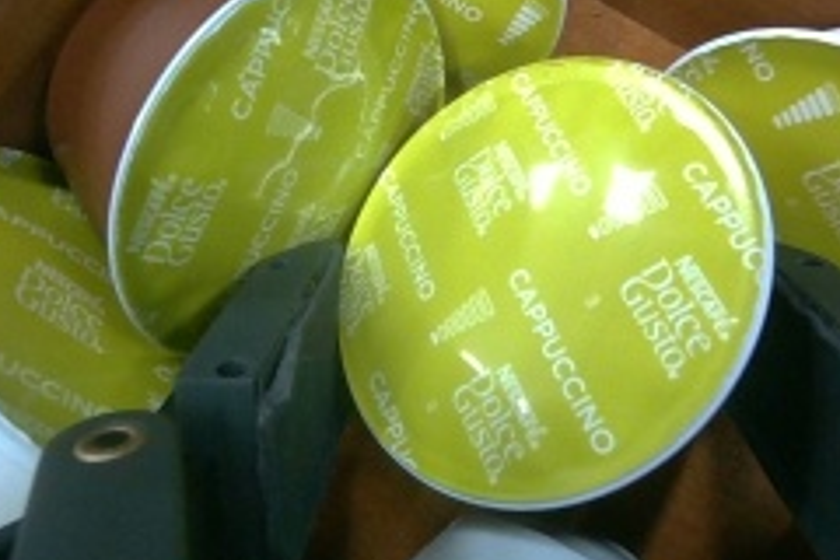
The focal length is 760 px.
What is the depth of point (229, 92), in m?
0.078
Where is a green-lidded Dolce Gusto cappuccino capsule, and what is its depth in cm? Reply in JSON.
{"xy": [558, 278], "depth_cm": 7.2}
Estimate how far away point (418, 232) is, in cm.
8.0
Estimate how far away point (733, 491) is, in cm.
11.5
